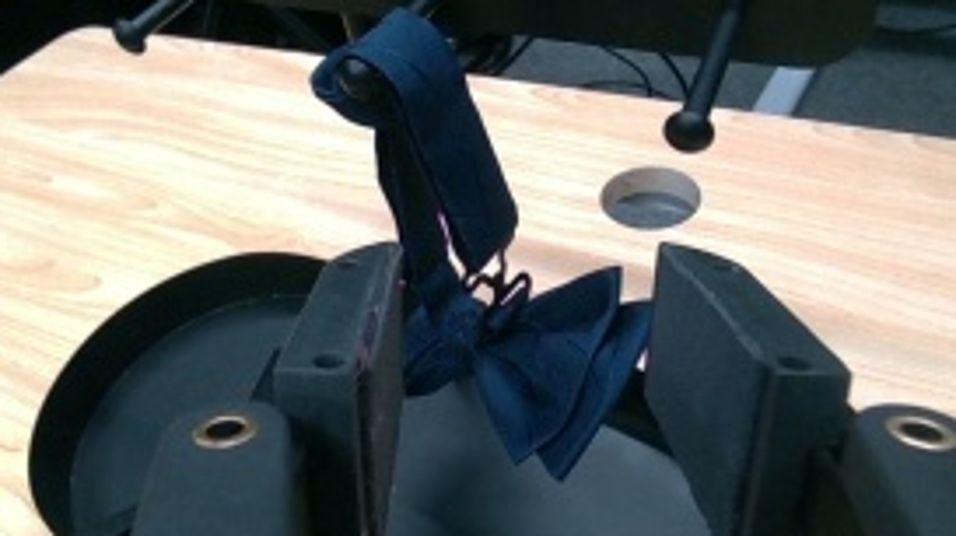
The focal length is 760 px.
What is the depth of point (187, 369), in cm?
35.5
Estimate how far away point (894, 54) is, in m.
1.497
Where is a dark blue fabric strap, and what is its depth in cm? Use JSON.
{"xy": [551, 345], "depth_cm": 19.4}
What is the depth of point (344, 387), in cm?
7.3
